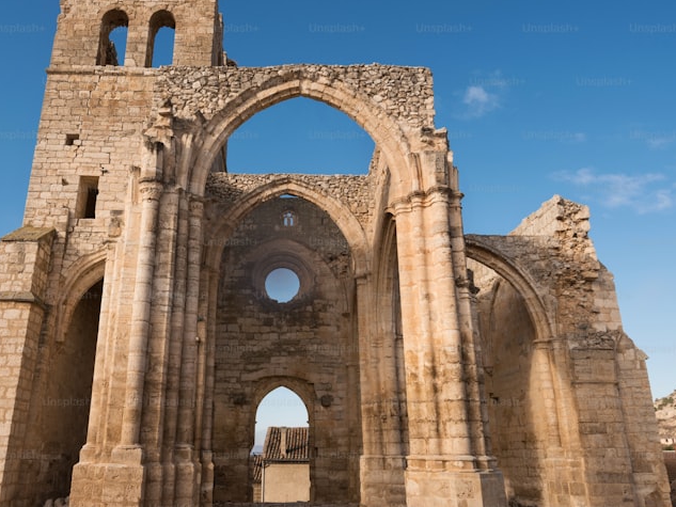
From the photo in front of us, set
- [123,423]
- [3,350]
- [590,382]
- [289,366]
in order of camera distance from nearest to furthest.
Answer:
[123,423], [3,350], [590,382], [289,366]

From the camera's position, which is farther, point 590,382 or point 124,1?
point 124,1

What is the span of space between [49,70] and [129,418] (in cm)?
1147

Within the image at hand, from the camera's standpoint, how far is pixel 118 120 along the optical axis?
13.8 meters

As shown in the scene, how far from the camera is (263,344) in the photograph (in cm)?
1565

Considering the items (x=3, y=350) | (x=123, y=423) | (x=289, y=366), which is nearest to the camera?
(x=123, y=423)

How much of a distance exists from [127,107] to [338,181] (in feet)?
19.7

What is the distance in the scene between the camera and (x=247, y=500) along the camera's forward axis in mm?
14042

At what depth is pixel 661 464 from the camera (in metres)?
11.8

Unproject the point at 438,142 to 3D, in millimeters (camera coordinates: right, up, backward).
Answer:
(1602, 1808, -8990)

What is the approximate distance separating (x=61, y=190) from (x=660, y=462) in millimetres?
14711

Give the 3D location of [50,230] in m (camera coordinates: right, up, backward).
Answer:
(-6.63, 0.55, -11.79)

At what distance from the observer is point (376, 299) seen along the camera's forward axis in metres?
12.4

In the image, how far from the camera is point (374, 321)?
12.2 metres

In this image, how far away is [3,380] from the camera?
10.00m

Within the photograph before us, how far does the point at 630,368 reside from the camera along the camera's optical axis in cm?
1246

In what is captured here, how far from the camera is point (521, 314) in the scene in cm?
1372

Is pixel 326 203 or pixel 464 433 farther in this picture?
pixel 326 203

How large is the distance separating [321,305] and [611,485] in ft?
26.9

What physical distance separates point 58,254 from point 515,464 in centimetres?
1199

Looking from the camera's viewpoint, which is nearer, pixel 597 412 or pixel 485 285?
pixel 597 412

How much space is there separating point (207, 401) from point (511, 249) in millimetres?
7878

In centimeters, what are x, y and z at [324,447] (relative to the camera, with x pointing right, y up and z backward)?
(-42, -537, -1481)
